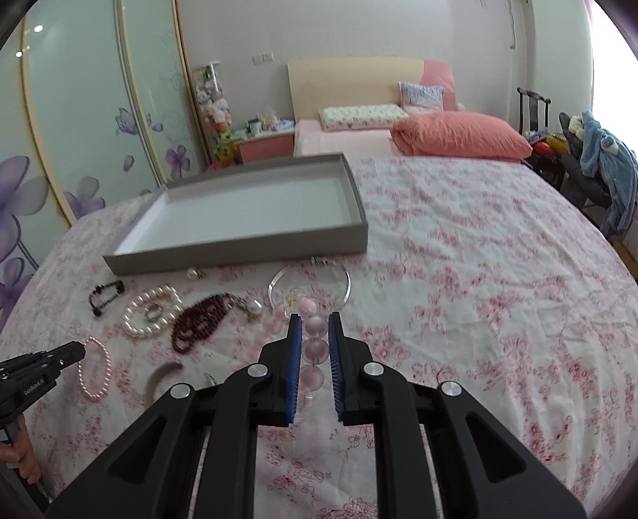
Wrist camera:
The camera depth at the point at (229, 435) is 46 mm.
The camera depth at the point at (358, 305) is 198 mm.
The camera depth at the point at (144, 148) is 1190 mm.
The camera depth at the point at (419, 398) is 64 mm.
The camera depth at the point at (350, 387) is 68 mm.
